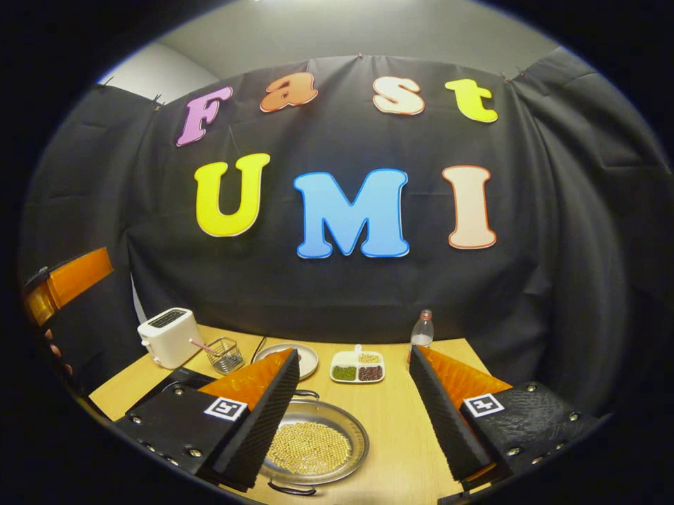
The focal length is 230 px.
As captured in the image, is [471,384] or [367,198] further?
[367,198]

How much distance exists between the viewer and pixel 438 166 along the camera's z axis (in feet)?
1.899

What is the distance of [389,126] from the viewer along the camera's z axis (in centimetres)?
58.0

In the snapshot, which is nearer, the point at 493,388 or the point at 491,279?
the point at 493,388

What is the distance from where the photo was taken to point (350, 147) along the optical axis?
61.4 centimetres

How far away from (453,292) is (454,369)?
2.072 ft

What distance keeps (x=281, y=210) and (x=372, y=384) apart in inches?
25.20

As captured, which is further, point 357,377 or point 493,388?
point 357,377

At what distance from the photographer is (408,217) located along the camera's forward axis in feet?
2.050

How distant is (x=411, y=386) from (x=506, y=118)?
3.425 feet

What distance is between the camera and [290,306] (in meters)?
0.741

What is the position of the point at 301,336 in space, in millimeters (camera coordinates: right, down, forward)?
(-132, 344, 759)

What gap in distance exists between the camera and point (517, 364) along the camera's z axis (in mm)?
580

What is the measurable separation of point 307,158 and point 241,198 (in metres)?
0.268

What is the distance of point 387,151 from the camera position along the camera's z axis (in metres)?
0.599

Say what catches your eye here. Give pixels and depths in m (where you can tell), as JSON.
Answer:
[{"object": "wire basket", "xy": [225, 354]}, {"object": "divided dish", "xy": [357, 367], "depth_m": 0.576}, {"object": "white toaster", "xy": [167, 338], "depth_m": 0.477}, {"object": "bottle", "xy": [421, 331], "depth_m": 0.533}, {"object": "shallow metal pot", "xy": [314, 443]}]

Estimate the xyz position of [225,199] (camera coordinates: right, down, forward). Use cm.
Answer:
(-40.0, -21.5, 71.1)

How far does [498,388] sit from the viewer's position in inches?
2.46
